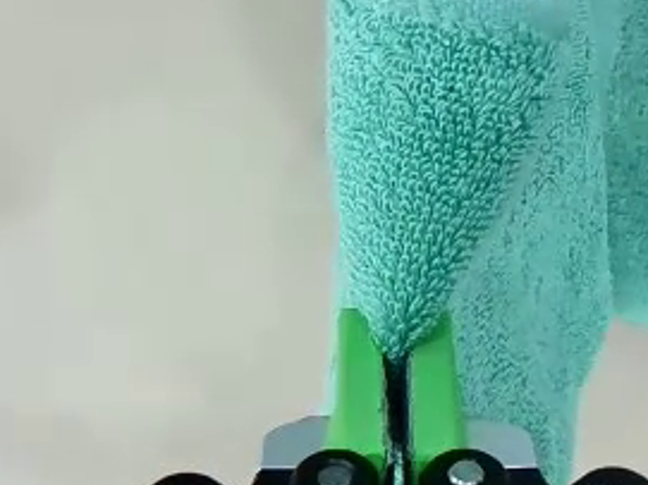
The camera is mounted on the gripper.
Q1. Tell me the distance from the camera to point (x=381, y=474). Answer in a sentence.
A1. It's about 11.4 centimetres away.

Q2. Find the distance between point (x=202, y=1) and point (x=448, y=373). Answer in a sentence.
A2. I get 28.1 centimetres.

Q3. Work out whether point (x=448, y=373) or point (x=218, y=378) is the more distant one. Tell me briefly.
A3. Point (x=218, y=378).

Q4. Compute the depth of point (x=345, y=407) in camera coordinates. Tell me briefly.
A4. 12.5 centimetres from the camera.

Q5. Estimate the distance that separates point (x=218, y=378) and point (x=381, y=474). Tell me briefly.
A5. approx 36.3 centimetres

